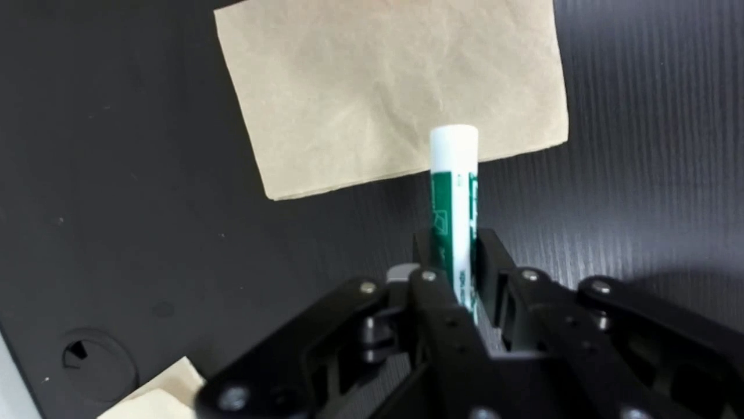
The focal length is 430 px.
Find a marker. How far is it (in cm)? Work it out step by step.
Pixel: (453, 138)
Endpoints: (432, 223), (476, 224)
Size in pixels = √((476 − 432)² + (224 − 223)²) = 44 px
Actual size ≈ 1.6 cm
Depth = focal length × actual size ÷ size in pixels = 430 × 1.6 ÷ 44 = 15.6 cm
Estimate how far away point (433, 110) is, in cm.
21.4
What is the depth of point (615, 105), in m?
0.199
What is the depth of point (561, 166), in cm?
21.2
